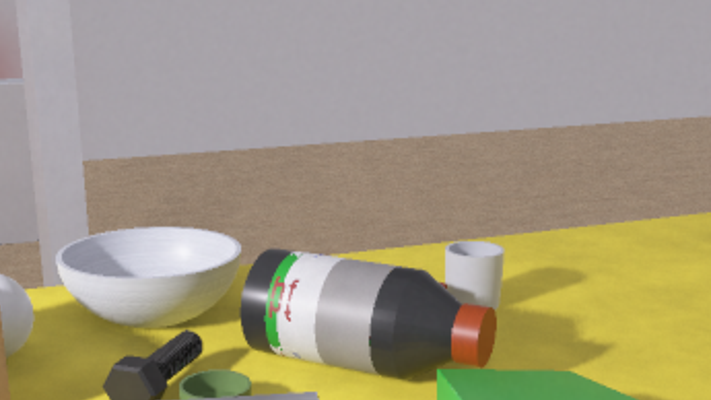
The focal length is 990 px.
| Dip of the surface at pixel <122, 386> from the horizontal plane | 90° |
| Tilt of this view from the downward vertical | 76° |
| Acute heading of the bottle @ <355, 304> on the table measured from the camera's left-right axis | 26° |
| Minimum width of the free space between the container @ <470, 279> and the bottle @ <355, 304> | 0.074 m |
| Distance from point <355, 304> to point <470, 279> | 0.129 m |
